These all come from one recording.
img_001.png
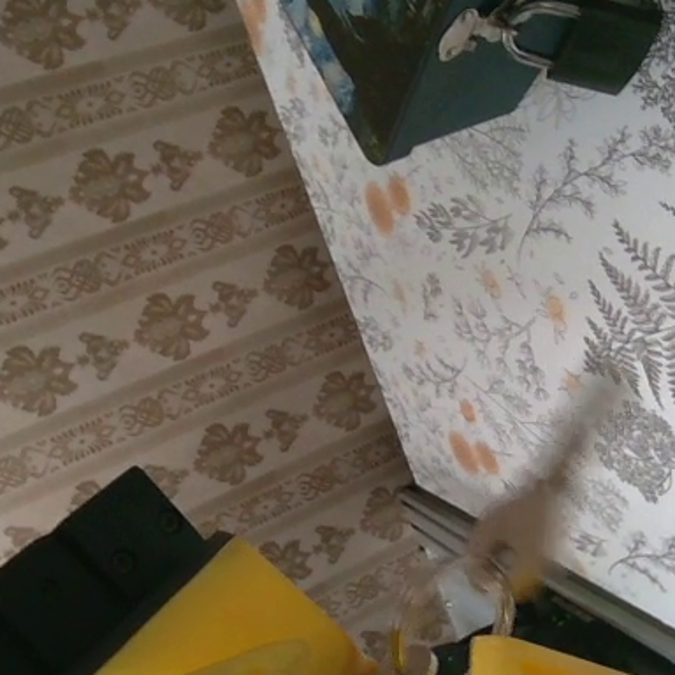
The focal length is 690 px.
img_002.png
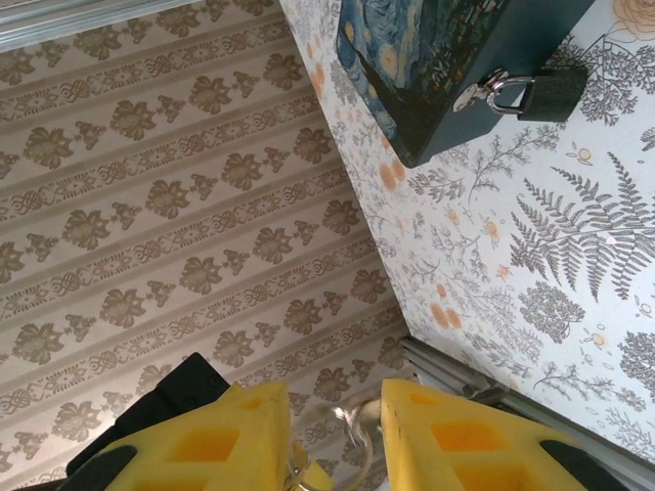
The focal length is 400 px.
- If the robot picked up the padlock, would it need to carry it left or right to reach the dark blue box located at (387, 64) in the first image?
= left
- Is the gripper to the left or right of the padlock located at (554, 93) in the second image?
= left
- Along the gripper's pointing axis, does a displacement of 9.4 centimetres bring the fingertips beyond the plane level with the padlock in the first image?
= No
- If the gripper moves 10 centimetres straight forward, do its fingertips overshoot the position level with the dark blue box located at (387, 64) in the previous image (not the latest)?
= No
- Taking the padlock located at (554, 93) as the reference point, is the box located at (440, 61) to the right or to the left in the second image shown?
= left
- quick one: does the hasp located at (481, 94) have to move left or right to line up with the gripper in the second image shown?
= left
